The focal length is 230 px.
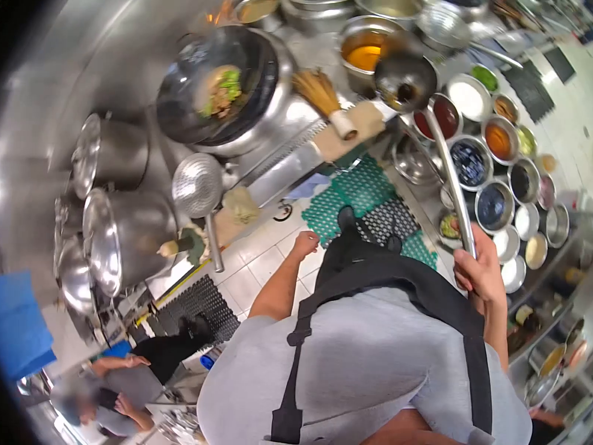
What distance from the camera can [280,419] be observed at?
5.82 inches

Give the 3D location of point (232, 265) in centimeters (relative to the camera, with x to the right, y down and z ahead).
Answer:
(-44.2, 29.0, 150.4)

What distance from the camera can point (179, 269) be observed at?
2.707ft

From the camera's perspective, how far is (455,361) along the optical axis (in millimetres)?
172

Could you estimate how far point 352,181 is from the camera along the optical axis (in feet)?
4.271

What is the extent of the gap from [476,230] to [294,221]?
1.111 m

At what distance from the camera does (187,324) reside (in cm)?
162.6

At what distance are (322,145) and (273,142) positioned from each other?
0.217 meters

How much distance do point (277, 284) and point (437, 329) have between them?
37.3 centimetres

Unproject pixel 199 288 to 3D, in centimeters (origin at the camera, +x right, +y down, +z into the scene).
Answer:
(-77.7, 51.6, 162.8)

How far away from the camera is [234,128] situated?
654mm

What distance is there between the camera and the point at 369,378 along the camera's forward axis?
0.564 feet

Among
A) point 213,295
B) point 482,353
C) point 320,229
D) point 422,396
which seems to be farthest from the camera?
point 213,295

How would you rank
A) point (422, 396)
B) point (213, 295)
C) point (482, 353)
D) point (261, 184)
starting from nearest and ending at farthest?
1. point (422, 396)
2. point (482, 353)
3. point (261, 184)
4. point (213, 295)

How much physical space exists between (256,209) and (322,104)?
1.212 ft

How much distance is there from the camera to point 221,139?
0.666m

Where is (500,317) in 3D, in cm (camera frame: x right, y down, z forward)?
(33.4, 16.3, 23.7)

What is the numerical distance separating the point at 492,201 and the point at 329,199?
0.967m

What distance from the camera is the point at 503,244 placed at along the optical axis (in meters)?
0.489

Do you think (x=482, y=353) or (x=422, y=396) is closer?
(x=422, y=396)

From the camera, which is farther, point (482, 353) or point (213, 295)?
point (213, 295)

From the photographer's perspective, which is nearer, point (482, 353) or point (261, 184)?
point (482, 353)

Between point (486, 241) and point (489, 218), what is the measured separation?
1.085 ft
